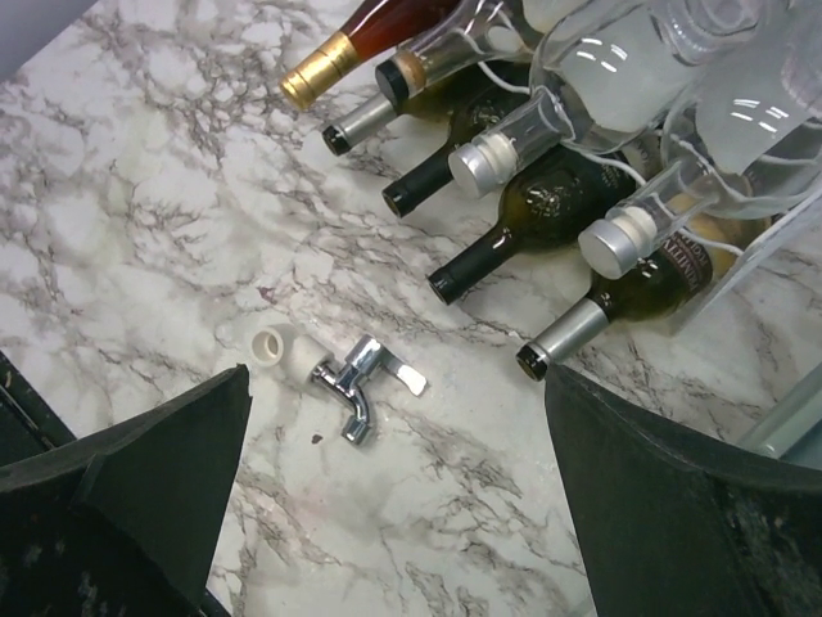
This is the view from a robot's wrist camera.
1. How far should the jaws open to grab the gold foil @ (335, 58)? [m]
around 0.027 meters
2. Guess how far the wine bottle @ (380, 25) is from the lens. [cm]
around 38.4 centimeters
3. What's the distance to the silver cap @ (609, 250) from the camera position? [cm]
around 26.7 centimeters
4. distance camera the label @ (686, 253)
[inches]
around 13.8 inches
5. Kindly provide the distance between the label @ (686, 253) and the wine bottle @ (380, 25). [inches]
around 11.2 inches
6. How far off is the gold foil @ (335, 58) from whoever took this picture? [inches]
around 15.1 inches
